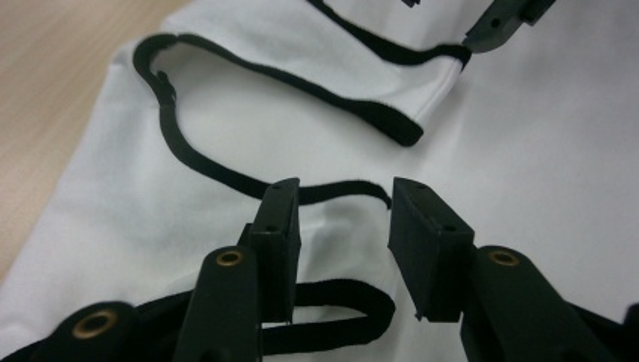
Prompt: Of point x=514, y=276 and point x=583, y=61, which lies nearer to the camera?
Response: point x=514, y=276

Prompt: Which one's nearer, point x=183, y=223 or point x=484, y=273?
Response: point x=484, y=273

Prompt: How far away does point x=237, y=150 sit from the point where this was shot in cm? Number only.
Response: 16.3

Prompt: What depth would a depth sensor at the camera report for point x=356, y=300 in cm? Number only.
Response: 12.1

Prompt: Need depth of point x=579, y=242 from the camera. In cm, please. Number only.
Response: 12.7

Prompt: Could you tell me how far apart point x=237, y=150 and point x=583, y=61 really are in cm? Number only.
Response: 18.2

